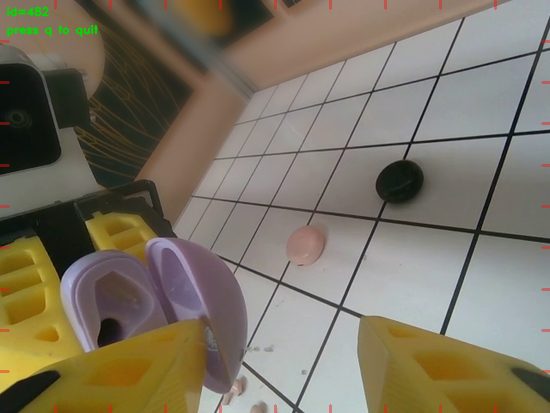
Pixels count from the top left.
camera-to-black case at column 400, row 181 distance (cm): 34
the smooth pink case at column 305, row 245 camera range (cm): 39
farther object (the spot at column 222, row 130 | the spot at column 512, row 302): spot at column 222, row 130
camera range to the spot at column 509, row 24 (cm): 37
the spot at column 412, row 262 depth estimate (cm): 31
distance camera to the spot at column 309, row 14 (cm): 59
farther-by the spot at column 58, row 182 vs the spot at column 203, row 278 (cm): 6
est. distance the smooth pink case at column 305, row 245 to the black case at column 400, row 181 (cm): 12
